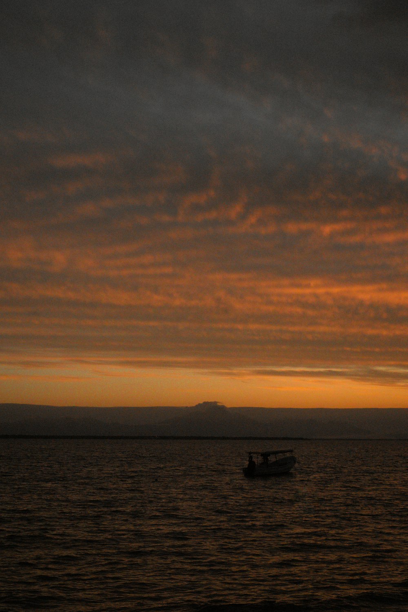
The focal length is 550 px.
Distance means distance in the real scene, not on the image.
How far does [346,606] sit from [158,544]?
49.6 feet

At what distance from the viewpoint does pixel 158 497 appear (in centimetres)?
5934

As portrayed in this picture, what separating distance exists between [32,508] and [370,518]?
30292 mm

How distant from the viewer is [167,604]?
23.7 m

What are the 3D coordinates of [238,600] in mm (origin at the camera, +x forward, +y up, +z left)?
(24312, -13071, -1531)

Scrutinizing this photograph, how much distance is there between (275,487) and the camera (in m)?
75.7

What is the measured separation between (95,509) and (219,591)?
89.3ft

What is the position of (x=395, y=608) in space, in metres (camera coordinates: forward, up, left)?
(23.45, -12.98, -8.19)

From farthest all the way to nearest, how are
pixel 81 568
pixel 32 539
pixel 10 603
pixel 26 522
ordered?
pixel 26 522 > pixel 32 539 > pixel 81 568 > pixel 10 603

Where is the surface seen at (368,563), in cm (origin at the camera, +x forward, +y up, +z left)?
(3103, -1458, -933)

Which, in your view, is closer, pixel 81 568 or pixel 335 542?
pixel 81 568

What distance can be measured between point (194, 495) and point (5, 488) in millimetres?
23760

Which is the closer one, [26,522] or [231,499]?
[26,522]

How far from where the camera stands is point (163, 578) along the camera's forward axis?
1094 inches

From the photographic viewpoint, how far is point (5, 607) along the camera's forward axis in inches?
912

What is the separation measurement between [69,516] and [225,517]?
43.2 ft

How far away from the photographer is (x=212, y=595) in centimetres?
2509

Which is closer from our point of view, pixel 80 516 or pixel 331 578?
pixel 331 578

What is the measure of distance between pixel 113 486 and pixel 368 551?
44.6 m

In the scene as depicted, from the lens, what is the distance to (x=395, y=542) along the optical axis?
36906 mm

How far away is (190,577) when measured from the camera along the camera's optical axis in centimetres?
2784

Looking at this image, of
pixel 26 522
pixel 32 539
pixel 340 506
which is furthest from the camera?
pixel 340 506

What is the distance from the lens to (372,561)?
31406mm
